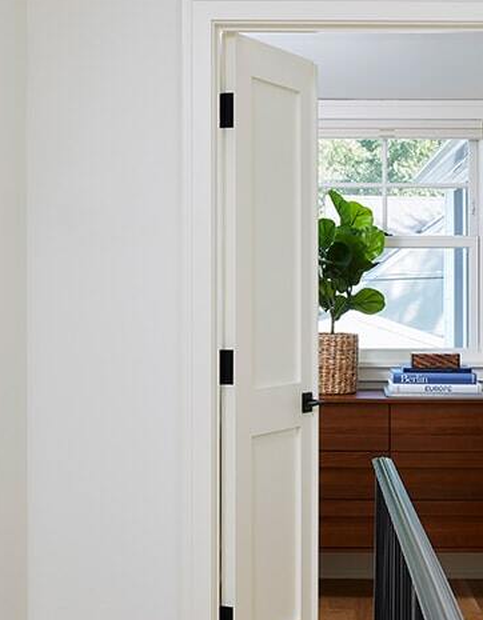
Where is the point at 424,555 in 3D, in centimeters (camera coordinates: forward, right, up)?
(172, 26, -35)

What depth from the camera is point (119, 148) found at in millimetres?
3521

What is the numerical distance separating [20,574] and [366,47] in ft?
9.39

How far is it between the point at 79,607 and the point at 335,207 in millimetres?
2479

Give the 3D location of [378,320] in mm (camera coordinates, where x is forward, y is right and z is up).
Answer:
(5657, 629, -49)

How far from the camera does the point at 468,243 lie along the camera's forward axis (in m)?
5.60

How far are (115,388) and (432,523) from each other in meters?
2.02

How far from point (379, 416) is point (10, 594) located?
216 cm

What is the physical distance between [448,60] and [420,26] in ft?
6.21

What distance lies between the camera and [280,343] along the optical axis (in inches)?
151

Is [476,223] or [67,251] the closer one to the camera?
[67,251]

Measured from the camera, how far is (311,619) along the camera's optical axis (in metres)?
3.97

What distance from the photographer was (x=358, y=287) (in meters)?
5.61

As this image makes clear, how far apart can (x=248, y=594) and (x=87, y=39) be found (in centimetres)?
166

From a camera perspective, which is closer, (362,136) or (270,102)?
(270,102)

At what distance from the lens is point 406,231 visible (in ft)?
18.6

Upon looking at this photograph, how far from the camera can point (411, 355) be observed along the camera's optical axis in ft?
17.9

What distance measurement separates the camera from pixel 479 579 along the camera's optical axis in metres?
5.44

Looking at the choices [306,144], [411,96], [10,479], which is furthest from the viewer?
[411,96]

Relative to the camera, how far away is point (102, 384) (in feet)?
11.5

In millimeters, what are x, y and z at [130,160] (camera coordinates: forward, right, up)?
(3521, -310, 417)

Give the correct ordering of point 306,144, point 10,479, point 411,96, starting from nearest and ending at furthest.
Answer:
1. point 10,479
2. point 306,144
3. point 411,96
